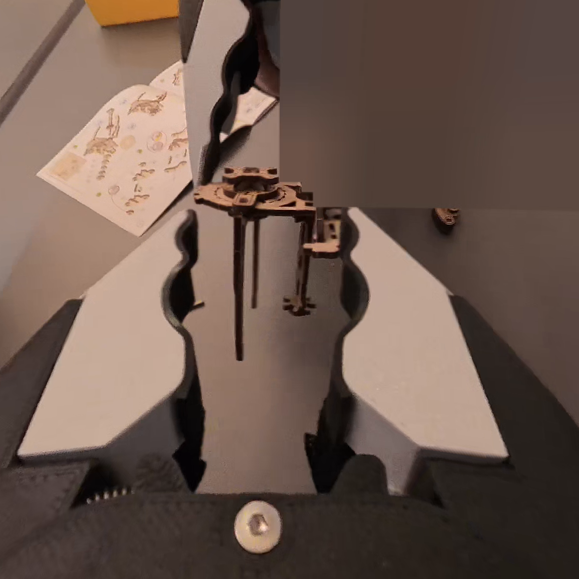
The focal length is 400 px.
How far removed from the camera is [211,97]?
180 mm

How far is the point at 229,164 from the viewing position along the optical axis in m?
0.341

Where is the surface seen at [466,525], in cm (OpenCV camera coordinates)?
(2.2, 2.9, 5.5)

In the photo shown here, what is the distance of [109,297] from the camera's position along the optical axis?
3.62 inches

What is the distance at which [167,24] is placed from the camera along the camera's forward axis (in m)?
0.467

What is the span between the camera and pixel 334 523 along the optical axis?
5.4 centimetres

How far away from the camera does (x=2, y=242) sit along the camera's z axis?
31.6 centimetres

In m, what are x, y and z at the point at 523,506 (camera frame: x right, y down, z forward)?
(0.032, 0.029, 0.061)

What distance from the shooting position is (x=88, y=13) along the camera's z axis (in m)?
0.502

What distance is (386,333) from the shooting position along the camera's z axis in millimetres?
85

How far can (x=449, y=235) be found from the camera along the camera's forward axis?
0.948 feet
